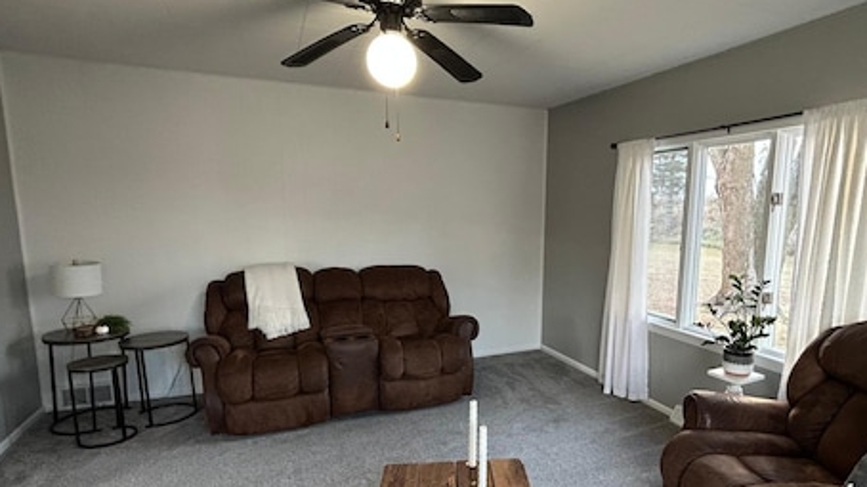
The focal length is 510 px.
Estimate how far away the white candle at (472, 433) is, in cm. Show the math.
Edge pixels: (474, 398), (471, 467)
Actual size ≈ 23.6 cm
Size in the image = √((474 - 471)² + (467 - 398)²) = 69 px
Distance = focal length × actual size / size in the image = 510 × 23.6 / 69 = 174.4 cm
